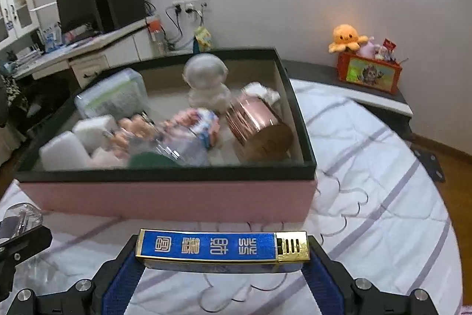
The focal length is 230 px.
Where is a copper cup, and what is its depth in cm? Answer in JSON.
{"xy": [263, 136], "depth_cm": 17.7}
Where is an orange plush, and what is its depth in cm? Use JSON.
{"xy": [346, 36], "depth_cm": 79.7}
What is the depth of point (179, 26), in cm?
117.0
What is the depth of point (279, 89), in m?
0.253
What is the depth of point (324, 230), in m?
0.155
